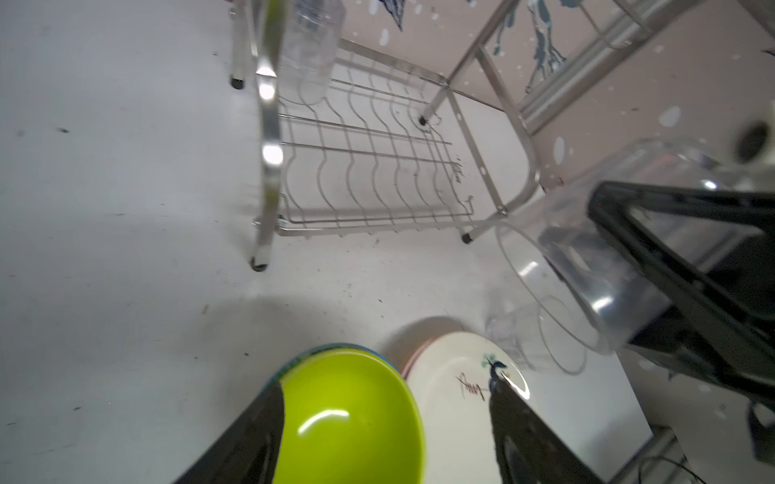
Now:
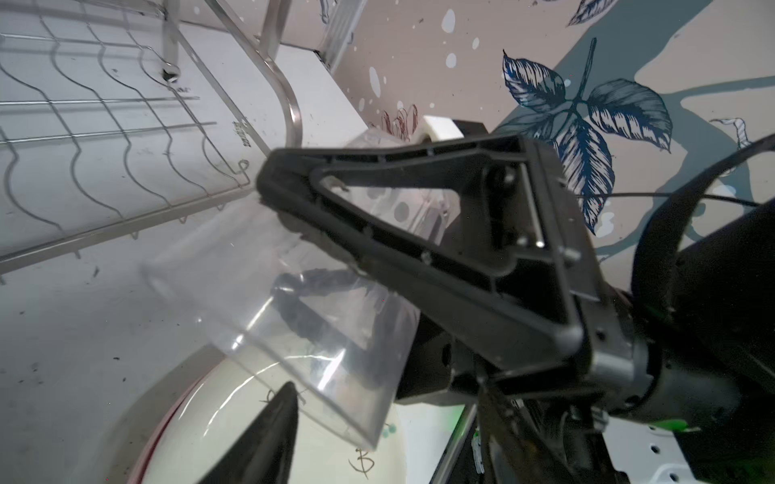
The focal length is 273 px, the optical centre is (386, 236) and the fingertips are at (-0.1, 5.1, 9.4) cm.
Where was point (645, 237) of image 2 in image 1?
out of view
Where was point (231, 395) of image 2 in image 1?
[454, 360]
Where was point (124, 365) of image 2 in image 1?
[384, 307]
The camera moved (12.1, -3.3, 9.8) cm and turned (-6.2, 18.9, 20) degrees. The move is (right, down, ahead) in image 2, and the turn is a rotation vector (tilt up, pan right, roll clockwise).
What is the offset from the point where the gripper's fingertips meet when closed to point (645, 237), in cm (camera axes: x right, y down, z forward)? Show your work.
Same point in image 1: out of view, so can't triangulate
Depth ~ 11.1 cm
Right of the camera = (x - centre x) * depth / focal length = (645 - 386) * 11.1 / 273 = 10.5 cm
Down from the camera = (y - centre y) * depth / focal length = (237 - 236) * 11.1 / 273 = 0.0 cm
Offset = (right, down, depth) - fingertips = (10.5, 0.0, 11.1) - (-0.1, 5.1, 9.4) = (10.6, -5.1, 1.7) cm
Is that point where the fingertips would close? no
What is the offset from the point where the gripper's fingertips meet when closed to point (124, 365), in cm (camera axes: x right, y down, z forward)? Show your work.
Same point in image 1: (384, 307)
Lens distortion: small
With the camera's turn undone = (384, 307) rotated by (6.2, -18.9, -20) degrees = (314, 291)
Parallax in x = 314 - 124 = 190 px
Pixels from centre = 314 - 386 = -72 px
Depth = (focal length * move right - pixels from centre * move ahead) / parallax = (273 * 12.1 - (-72) * 9.8) / 190 = (3303.3 - (-705.6)) / 190 = 4008.9 / 190 = 21.1 cm
Right of the camera ~ -20.3 cm
Down from the camera ~ 9.4 cm
Offset = (right, down, depth) - fingertips = (-20.3, 9.4, 21.1) - (-0.1, 5.1, 9.4) = (-20.2, 4.3, 11.7) cm
Is that point where the fingertips would close? no
